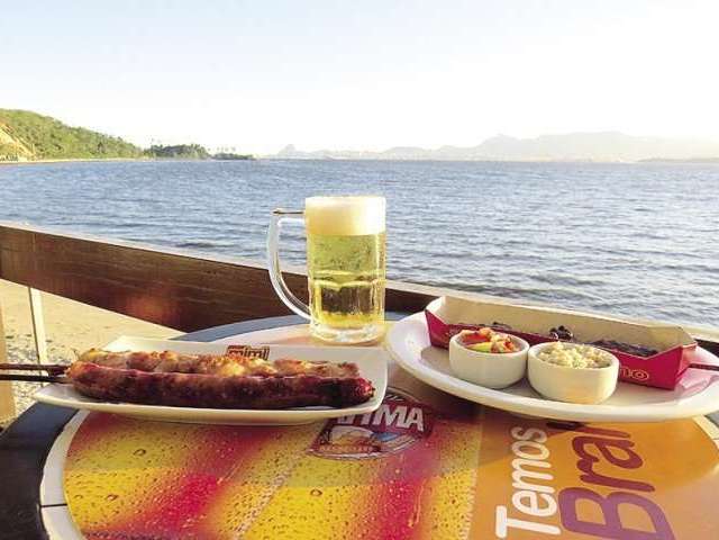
> Does the beer mug fit in 0.07 m of space side to side? Answer in JSON.
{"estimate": false}
> how long is the thing, the white serving plate at (233, 416)
In metres, please. Answer in JSON.
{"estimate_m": 0.245}
> In the real world, how long is the glass beer mug handle? In metres, please. Answer in JSON.
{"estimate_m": 0.100}
> Need the bigger of the small white bowl at (572, 378) and the red and white packaging. Answer in JSON.
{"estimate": "red and white packaging"}
